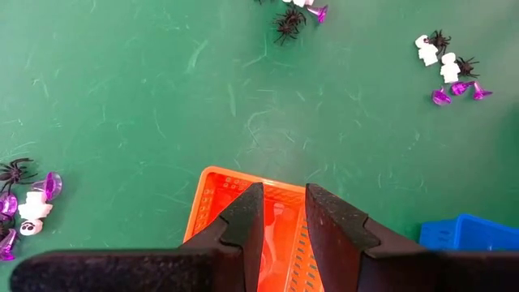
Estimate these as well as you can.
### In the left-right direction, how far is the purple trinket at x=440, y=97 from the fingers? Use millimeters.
198 millimeters right

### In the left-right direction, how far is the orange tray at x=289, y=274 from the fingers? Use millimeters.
16 millimeters right

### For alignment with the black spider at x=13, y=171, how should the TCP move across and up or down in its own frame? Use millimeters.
224 millimeters left, 39 millimeters down

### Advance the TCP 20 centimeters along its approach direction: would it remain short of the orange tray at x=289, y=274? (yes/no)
no

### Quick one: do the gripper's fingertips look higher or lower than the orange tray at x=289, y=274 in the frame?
higher

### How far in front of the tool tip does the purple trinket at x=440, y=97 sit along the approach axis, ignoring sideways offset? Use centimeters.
20.9 centimeters

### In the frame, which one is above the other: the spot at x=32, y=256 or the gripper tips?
the gripper tips

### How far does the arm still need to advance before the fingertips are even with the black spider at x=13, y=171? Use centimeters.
10.5 centimeters

